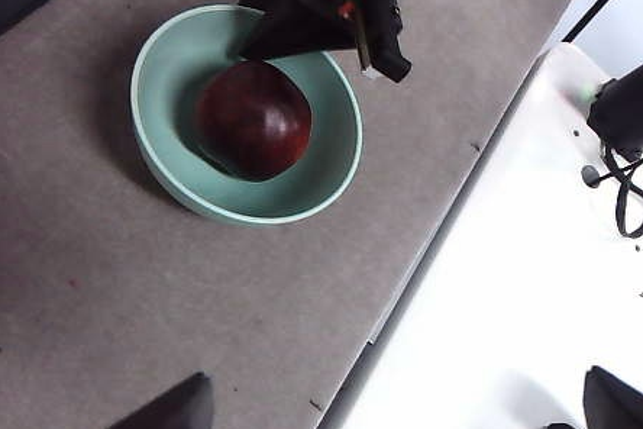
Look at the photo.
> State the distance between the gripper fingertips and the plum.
approx. 24.0 centimeters
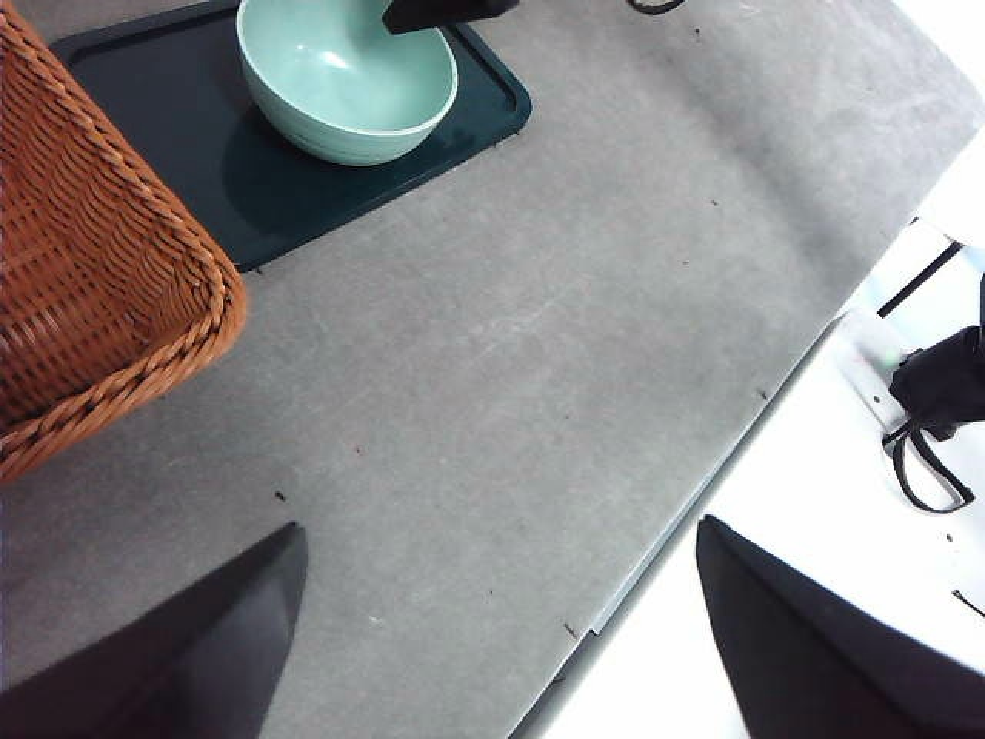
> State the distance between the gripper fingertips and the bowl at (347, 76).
approx. 40.1 centimeters
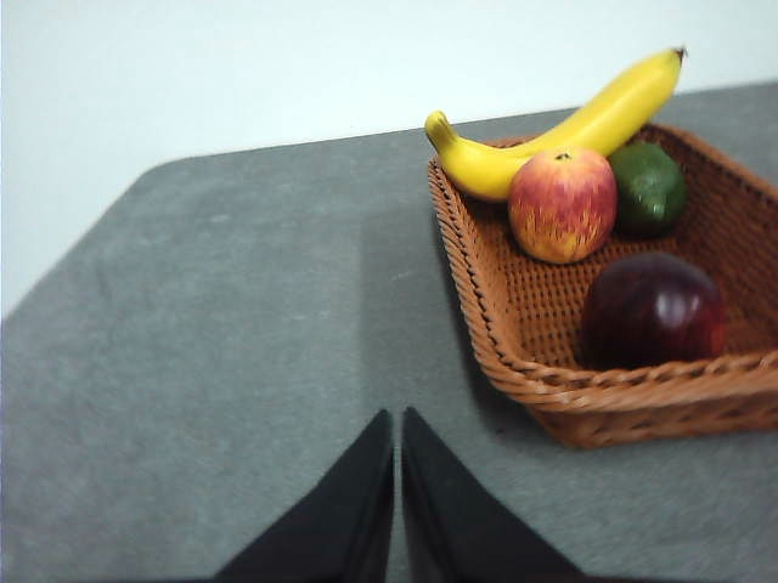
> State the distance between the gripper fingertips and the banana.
approx. 34.5 centimeters
